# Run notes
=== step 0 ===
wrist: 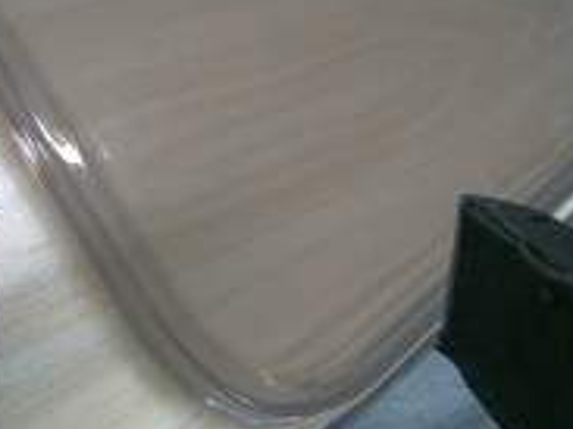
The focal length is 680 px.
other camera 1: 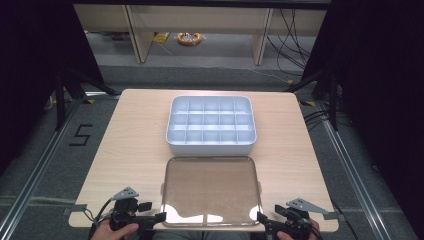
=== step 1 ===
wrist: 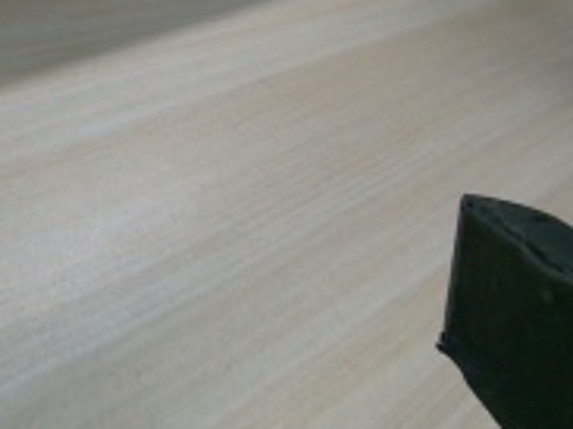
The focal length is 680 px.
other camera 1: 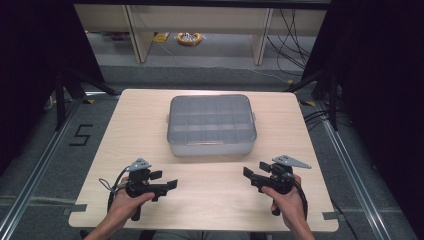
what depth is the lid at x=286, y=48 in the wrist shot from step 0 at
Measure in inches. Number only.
8

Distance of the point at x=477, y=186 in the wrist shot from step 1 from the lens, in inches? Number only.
10

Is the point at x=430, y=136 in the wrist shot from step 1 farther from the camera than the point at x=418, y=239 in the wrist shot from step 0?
Yes

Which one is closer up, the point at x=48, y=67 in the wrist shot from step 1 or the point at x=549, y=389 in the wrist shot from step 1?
point at x=549, y=389 in the wrist shot from step 1

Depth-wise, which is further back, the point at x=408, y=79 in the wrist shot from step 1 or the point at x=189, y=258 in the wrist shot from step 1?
point at x=408, y=79 in the wrist shot from step 1

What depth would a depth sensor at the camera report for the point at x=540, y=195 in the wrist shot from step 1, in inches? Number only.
11

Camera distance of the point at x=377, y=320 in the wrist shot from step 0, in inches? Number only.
7

